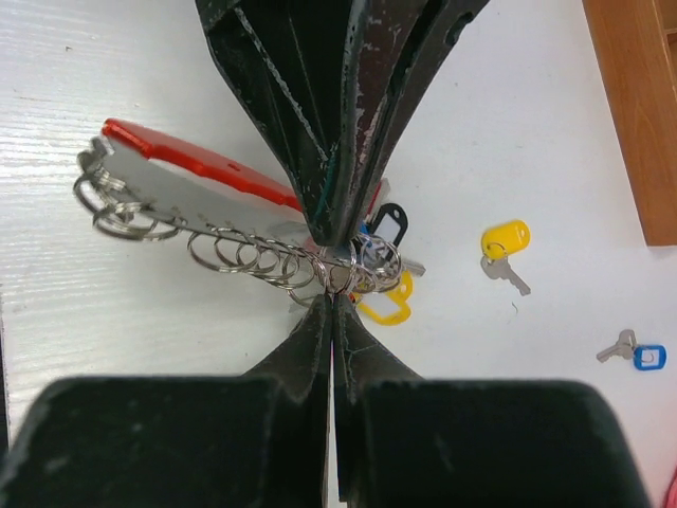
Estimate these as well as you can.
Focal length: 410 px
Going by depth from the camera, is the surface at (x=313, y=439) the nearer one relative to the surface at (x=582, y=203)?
Yep.

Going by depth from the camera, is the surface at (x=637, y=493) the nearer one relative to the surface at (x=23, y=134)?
Yep.

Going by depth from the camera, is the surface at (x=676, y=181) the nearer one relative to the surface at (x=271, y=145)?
Nope.

